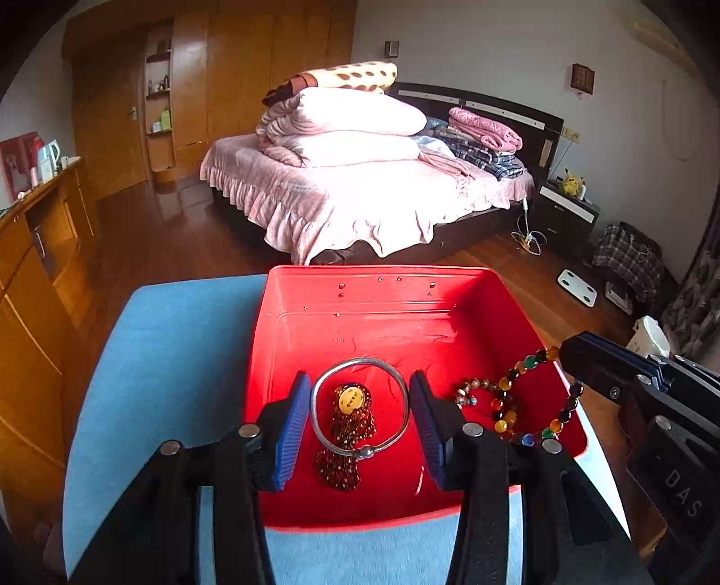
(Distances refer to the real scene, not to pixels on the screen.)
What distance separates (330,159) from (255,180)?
1.268 feet

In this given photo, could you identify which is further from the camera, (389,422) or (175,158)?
(175,158)

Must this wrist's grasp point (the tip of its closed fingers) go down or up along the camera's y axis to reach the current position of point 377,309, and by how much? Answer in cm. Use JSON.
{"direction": "up", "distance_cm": 3.1}

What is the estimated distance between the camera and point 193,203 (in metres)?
1.841

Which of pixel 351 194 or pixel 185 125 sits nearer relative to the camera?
pixel 351 194

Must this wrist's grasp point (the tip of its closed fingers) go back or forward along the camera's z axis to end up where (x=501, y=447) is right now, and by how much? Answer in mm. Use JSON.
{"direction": "back", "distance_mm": 66}

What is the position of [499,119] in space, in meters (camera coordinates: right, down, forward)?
(1.195, -1.602, 1.747)

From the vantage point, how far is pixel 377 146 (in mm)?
996

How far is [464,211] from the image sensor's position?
1233mm

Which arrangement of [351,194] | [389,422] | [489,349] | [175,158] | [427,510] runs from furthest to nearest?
[175,158]
[351,194]
[489,349]
[389,422]
[427,510]

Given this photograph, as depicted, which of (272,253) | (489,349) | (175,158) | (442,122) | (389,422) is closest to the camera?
(389,422)

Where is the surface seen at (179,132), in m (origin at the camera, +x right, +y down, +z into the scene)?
(-1.896, -1.825, 1.998)

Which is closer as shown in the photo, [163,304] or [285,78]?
[163,304]

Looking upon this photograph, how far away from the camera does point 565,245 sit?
155.7 centimetres

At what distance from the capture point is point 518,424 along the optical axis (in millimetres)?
217

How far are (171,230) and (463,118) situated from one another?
2004 mm

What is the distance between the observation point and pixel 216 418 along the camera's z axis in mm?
204

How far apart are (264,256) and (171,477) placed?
136.4 centimetres

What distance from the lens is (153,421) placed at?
0.611ft

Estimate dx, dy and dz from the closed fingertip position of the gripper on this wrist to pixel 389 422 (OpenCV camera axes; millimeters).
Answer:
(25, 65, 91)

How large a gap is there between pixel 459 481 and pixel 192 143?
3.325 metres

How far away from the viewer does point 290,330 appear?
0.938 feet

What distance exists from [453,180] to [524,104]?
5.037ft

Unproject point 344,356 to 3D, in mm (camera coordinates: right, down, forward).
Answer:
(-16, 50, 270)

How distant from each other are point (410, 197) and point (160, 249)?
1424 mm

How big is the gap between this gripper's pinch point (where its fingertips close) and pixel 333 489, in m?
0.111

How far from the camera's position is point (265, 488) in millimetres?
62
